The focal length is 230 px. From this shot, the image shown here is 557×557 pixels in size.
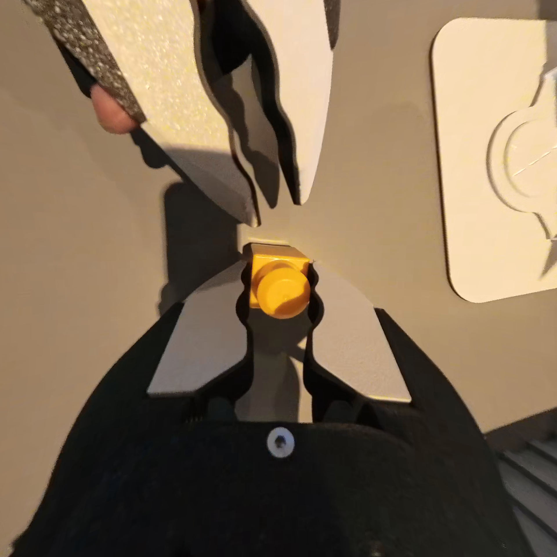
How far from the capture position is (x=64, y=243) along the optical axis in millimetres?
148

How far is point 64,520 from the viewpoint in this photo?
4.2 cm

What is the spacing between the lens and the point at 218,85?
159mm

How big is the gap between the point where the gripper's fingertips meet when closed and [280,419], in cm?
12.2

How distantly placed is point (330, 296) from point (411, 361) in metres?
0.038

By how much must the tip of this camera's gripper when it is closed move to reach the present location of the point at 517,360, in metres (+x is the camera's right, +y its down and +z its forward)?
(0.222, 0.084, 0.072)

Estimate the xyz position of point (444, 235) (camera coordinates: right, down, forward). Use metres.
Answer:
(0.140, -0.036, 0.196)

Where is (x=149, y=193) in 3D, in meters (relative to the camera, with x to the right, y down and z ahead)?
(-0.086, -0.057, 0.155)

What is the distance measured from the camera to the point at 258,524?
4.0cm

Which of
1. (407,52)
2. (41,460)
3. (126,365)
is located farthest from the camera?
(407,52)

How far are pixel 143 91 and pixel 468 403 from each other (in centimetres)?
30.5

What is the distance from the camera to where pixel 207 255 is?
164 mm

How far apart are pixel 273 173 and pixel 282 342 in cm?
12.5

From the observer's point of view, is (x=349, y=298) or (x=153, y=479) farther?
(x=349, y=298)

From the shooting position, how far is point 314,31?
0.261 feet

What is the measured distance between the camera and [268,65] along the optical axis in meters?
0.083

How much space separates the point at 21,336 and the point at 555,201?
42.1 centimetres

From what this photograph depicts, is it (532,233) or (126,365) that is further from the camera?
(532,233)

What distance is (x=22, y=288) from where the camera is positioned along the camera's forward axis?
0.145 metres

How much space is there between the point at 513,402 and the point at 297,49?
0.321m

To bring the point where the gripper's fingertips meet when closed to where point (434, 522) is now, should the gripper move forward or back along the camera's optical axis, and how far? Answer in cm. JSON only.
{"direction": "back", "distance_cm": 10.4}

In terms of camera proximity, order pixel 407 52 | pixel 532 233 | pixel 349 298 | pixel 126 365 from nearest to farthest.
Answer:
pixel 126 365 < pixel 349 298 < pixel 407 52 < pixel 532 233

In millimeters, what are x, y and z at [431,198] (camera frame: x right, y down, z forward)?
(126, -65, 192)

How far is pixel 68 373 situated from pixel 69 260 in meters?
0.074

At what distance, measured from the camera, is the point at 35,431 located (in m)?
0.151

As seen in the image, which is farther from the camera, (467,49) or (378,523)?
(467,49)

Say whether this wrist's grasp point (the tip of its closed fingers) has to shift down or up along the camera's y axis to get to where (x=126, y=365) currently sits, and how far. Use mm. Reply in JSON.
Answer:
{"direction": "down", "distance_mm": 33}
